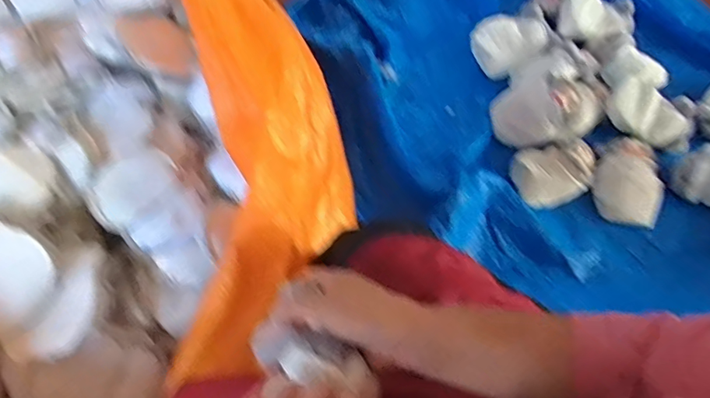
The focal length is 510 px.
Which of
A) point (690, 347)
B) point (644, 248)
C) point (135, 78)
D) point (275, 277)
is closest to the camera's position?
point (690, 347)

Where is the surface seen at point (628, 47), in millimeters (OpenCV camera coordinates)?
(583, -323, 1081)

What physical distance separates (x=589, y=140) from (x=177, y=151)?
81.0 cm

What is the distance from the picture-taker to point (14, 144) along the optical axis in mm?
770

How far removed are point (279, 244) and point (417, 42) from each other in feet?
2.251

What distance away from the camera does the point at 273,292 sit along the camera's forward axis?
71.1 cm

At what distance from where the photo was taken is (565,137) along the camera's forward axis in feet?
3.366

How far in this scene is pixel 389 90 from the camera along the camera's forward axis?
43.36 inches

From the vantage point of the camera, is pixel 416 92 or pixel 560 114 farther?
pixel 416 92

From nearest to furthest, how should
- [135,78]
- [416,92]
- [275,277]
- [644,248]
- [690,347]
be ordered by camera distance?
[690,347] → [275,277] → [135,78] → [644,248] → [416,92]

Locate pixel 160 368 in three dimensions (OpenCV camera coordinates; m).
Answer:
(-0.297, 0.260, 0.776)

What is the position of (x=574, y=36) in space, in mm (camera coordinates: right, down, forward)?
(498, -369, 1148)

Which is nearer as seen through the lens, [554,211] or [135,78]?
[135,78]

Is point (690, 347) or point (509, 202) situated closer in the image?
point (690, 347)

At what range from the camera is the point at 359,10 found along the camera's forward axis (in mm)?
1175

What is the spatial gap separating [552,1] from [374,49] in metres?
0.422

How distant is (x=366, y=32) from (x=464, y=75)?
24.4 cm

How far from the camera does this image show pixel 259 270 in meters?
0.698

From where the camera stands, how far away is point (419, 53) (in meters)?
1.181

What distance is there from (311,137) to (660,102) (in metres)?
0.752

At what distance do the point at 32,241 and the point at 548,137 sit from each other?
36.16 inches

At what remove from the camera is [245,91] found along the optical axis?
0.739m

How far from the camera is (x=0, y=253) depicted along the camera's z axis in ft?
2.255
